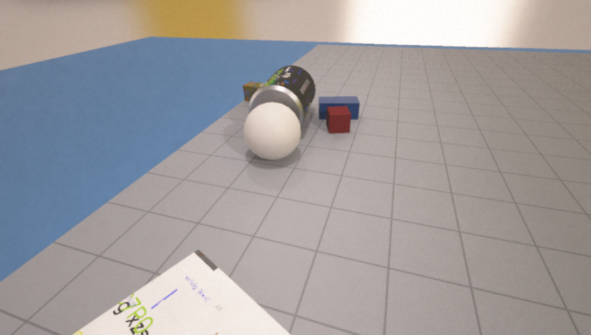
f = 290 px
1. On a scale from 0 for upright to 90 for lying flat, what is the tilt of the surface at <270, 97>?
approx. 0°
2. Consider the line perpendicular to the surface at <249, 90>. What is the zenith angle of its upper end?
approx. 89°
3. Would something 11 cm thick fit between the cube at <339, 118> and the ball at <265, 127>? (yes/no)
no
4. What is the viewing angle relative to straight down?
approx. 57°
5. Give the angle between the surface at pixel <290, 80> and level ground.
approx. 21°
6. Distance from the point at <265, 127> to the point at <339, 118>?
approx. 13 cm
